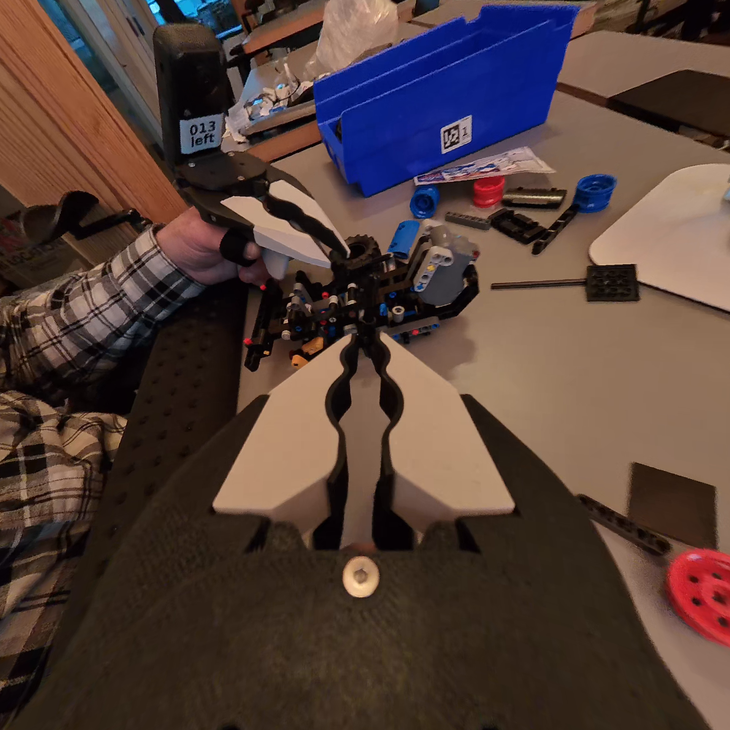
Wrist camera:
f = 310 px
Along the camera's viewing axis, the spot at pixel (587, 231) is 280 mm out.
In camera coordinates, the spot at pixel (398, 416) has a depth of 92 mm.
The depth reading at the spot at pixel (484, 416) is 87 mm.
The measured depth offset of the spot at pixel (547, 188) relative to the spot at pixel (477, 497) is 267 mm.
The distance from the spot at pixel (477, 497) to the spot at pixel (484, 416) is 27 mm.
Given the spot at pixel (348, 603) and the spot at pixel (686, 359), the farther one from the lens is the spot at pixel (686, 359).
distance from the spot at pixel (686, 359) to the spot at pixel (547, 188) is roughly 235 mm
